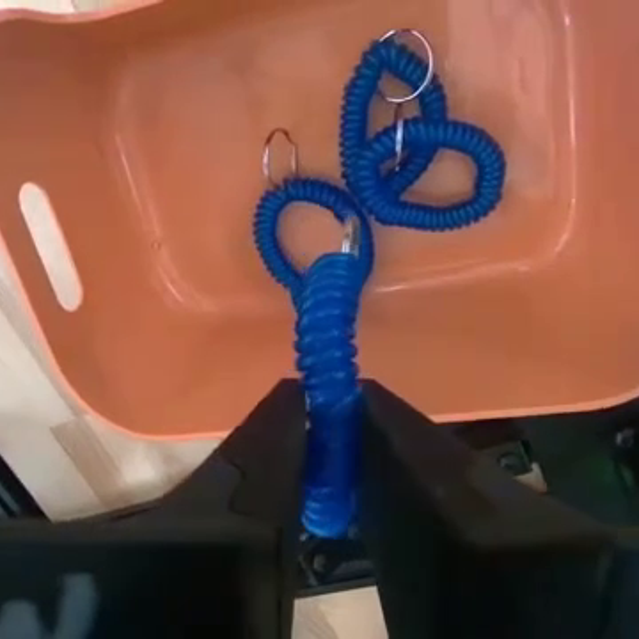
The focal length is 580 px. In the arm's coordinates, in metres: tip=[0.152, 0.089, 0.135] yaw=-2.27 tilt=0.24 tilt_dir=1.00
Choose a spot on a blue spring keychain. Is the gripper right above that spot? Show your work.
Blue spring keychain: at (320, 320)
Spot straight below the gripper: (332, 417)
Error right in the image ≈ -0.003 m
Error up in the image ≈ 0.019 m
Image right, in the arm's axes = (cos(yaw), sin(yaw)) = (cos(-2.27), sin(-2.27)) = (-0.644, -0.765)
Image up, in the arm's axes = (-sin(yaw), cos(yaw)) = (0.765, -0.644)
Move = error right × image right + error up × image up = -0.003 × (-0.644, -0.765) + 0.019 × (0.765, -0.644) = (0.016, -0.010) m
Target = tip + move = (0.152, 0.089) + (0.016, -0.010) = (0.168, 0.079) m
Distance to move = √(0.016² + (-0.010)²) = 0.019 m
Lined up (within 0.02 m)? 0.019 < 0.02, so yes
